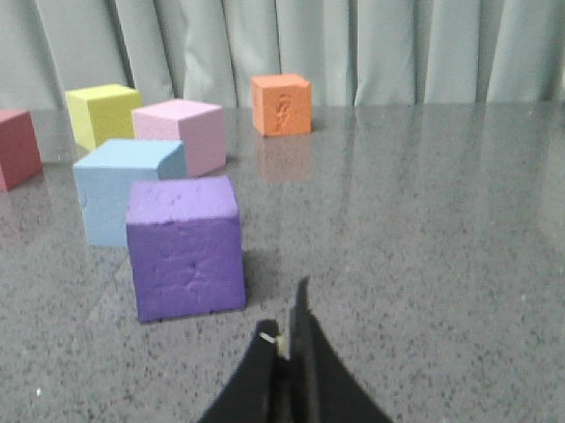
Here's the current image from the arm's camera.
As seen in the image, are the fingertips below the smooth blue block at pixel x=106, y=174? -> yes
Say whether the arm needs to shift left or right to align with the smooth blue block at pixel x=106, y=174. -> left
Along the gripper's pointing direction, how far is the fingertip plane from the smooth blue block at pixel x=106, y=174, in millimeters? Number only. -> 230
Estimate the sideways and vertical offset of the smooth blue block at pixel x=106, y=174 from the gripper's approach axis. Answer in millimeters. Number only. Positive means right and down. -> -119, 22
